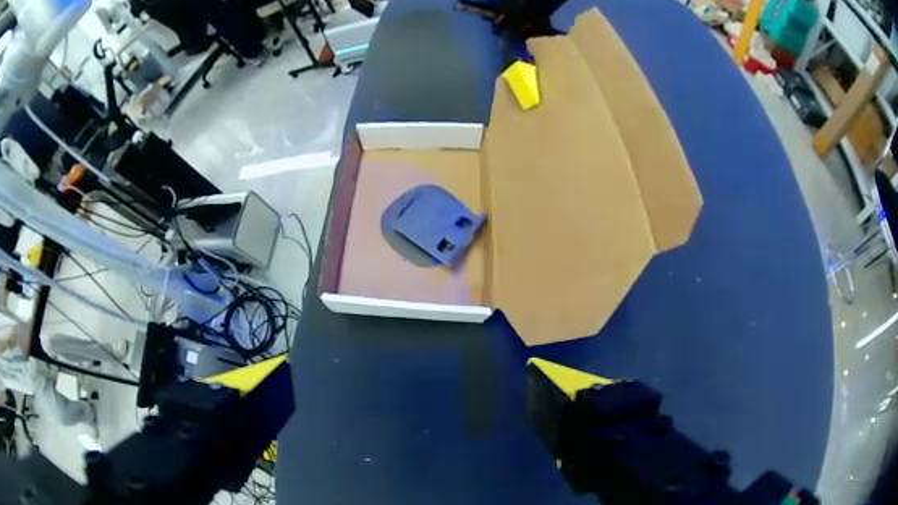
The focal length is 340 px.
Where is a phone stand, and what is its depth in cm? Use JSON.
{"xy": [434, 220], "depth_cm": 32.8}
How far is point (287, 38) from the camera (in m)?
2.247
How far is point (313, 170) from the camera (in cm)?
146.5
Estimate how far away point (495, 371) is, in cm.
27.3
